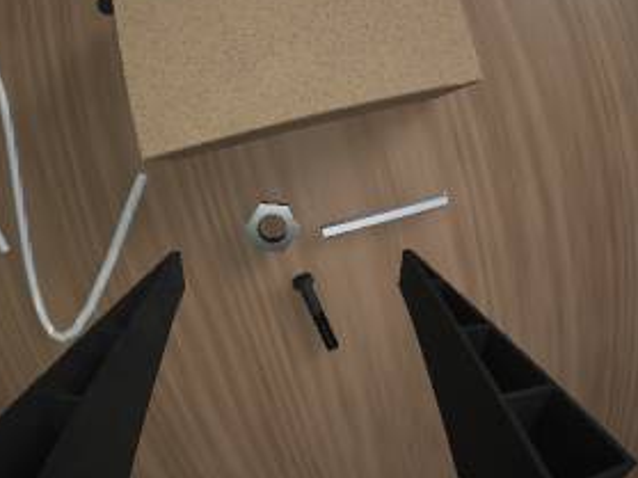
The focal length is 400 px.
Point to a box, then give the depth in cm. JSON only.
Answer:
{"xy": [286, 26], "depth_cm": 15.3}

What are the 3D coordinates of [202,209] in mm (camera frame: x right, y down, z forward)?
(-67, -17, 224)

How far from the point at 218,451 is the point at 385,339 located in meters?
0.14

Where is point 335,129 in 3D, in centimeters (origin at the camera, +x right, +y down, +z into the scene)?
(0.9, -6.2, 22.1)

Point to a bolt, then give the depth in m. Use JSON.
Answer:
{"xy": [316, 309], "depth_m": 0.230}

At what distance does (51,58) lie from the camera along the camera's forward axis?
7.72 inches

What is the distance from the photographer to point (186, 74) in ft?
0.50

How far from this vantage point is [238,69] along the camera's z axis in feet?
0.51

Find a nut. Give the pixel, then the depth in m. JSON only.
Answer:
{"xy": [268, 243], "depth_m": 0.217}

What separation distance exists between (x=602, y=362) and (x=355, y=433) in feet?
0.72

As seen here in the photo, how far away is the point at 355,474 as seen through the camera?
27.1 centimetres

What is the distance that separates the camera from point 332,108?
0.16 metres

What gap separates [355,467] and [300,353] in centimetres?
11.2

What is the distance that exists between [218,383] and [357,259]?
0.12 meters

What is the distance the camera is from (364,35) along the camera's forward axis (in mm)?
156

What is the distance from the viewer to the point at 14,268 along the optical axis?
0.723 feet

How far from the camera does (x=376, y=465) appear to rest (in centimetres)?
27.0
